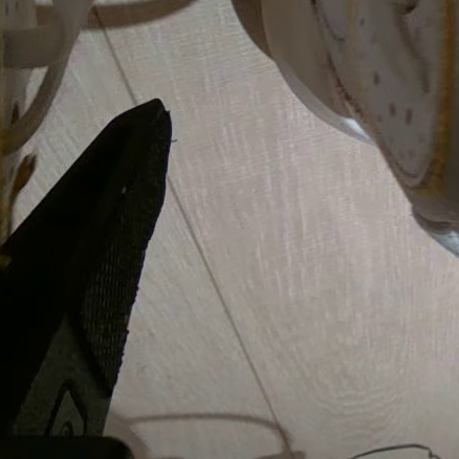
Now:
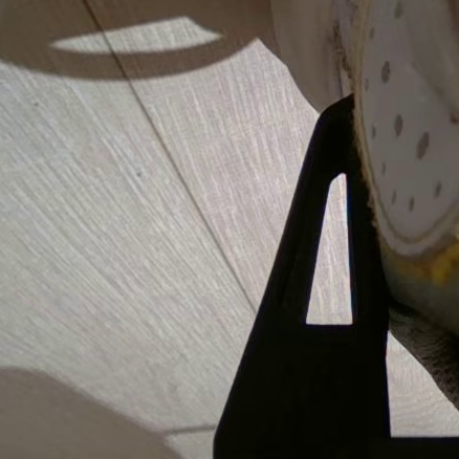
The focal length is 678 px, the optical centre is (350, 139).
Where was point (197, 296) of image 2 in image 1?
[186, 265]
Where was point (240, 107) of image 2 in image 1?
[238, 85]
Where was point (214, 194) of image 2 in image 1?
[209, 166]
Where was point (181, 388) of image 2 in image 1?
[164, 359]
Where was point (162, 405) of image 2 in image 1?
[145, 375]
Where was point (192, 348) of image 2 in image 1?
[177, 318]
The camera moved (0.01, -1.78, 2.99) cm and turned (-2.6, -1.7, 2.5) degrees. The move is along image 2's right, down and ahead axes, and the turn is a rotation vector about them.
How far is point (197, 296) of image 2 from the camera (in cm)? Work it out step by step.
Match in image 1: (186, 265)
Lens distortion: small
Without the rotation = (186, 265) rotated by (2.6, 1.7, -2.5) degrees = (213, 239)
Disparity in y = 239 − 296 = -57 px
Pixels from centre = 239 − 139 = 100 px
Depth = (focal length × move down − pixels from centre × move ahead) ÷ disparity = (678 × (-1.78) − 100 × 2.99) ÷ (-57) = (-1206.84 − 299) ÷ (-57) = -1505.84 ÷ (-57) = 26.4 cm
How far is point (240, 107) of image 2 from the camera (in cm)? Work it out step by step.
Match in image 1: (238, 85)
Lens distortion: small
Without the rotation = (238, 85) rotated by (2.6, 1.7, -2.5) degrees = (255, 59)
Disparity in y = 59 − 107 = -48 px
Pixels from centre = 59 − 139 = -80 px
Depth = (focal length × move down − pixels from centre × move ahead) ÷ disparity = (678 × (-1.78) − (-80) × 2.99) ÷ (-48) = (-1206.84 − (-239.2)) ÷ (-48) = -967.64 ÷ (-48) = 20.2 cm
